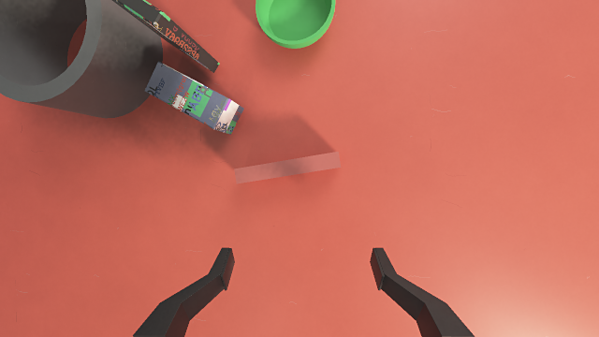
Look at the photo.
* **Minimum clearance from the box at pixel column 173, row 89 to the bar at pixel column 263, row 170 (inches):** 1.1
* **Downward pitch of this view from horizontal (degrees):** 82
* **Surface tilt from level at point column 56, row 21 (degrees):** 90
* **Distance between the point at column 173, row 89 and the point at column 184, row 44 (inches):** 1.1
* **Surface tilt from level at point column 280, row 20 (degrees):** 0
